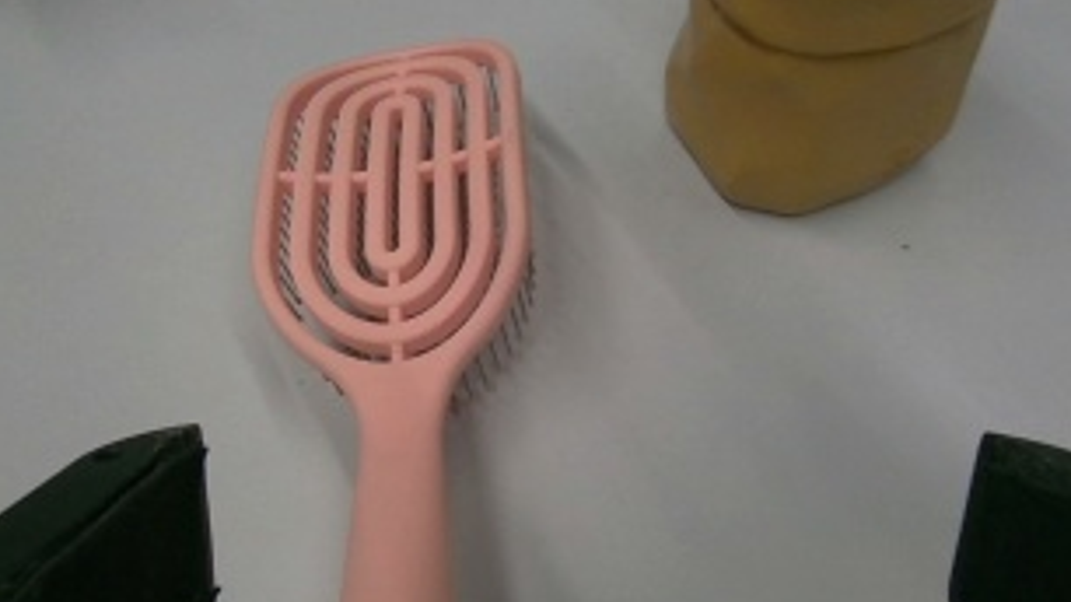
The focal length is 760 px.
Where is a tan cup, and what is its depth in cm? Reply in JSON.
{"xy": [820, 61], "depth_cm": 18.2}
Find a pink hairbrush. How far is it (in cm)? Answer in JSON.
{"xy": [393, 201], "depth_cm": 20.5}
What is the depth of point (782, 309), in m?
0.22
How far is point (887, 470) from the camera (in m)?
0.19
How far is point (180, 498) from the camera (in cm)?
8.1
